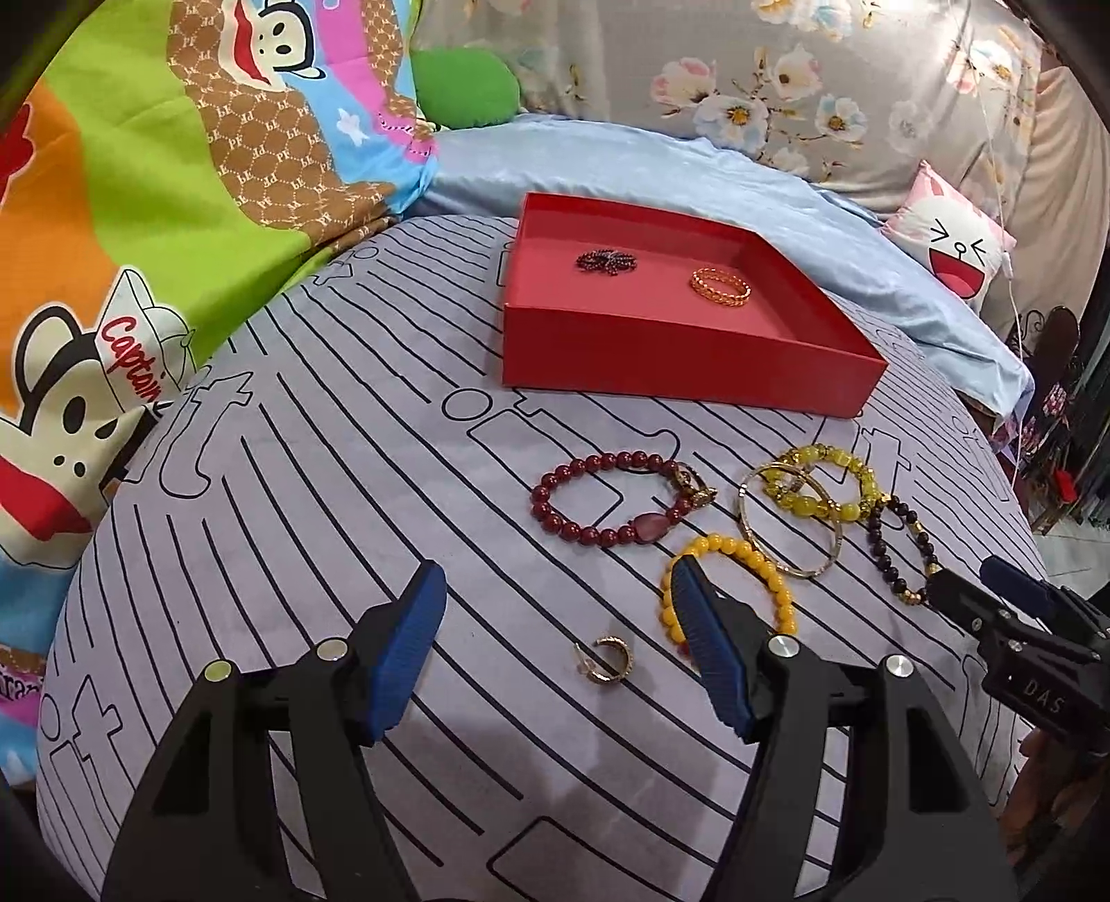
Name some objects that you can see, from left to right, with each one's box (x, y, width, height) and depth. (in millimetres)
- light blue blanket: [413, 116, 620, 299]; 524 mm
- red box: [503, 193, 384, 225]; 197 mm
- dark red bead bracelet: [531, 450, 185, 98]; 185 mm
- dark bracelet: [576, 248, 61, 27]; 343 mm
- gold bracelet: [659, 533, 138, 121]; 169 mm
- gold bangle: [690, 268, 61, 39]; 337 mm
- gold bracelet: [762, 443, 124, 79]; 192 mm
- dark bracelet: [866, 495, 75, 110]; 163 mm

